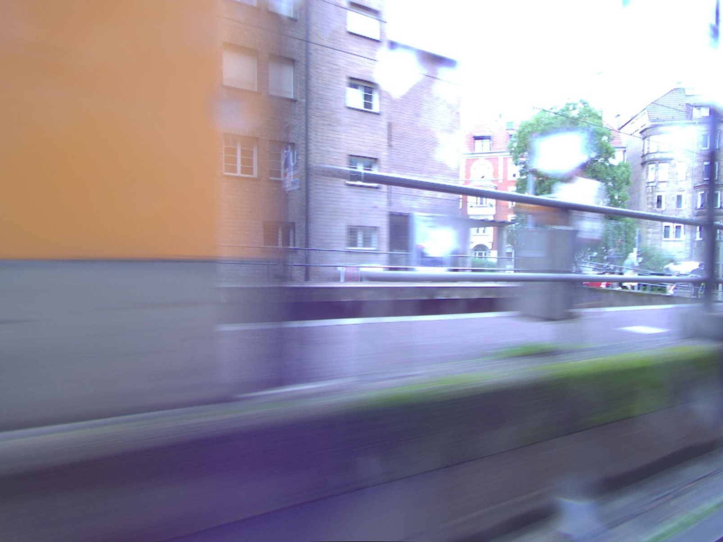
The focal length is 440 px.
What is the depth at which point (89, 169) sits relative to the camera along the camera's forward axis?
139 cm

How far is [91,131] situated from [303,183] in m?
0.72

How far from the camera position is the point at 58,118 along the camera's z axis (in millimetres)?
1238

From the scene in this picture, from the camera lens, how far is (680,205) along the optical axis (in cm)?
5266

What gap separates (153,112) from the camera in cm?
130

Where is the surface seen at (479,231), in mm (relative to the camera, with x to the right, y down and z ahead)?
(15201, -4958, 57398)

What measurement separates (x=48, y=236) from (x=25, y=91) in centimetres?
45

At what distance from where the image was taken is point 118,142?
49.7 inches

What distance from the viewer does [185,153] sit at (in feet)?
4.49

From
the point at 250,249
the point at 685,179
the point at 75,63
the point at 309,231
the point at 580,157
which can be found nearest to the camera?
the point at 75,63

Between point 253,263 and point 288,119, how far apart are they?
0.54 m

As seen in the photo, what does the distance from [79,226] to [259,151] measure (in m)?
0.65

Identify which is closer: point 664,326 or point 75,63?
point 75,63

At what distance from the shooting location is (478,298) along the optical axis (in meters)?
14.0

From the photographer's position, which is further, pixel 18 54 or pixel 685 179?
pixel 685 179

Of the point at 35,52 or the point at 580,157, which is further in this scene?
the point at 580,157

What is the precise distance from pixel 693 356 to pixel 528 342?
1.13 meters

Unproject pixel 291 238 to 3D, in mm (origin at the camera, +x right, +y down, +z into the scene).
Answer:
(-274, -122, 1742)

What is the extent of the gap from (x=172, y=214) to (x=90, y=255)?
0.33m

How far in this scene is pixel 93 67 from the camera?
3.99 feet

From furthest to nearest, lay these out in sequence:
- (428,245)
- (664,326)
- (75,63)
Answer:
1. (428,245)
2. (664,326)
3. (75,63)

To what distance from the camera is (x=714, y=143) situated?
3.59 meters

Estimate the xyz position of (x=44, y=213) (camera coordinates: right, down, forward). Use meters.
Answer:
(-0.86, -0.15, 1.22)
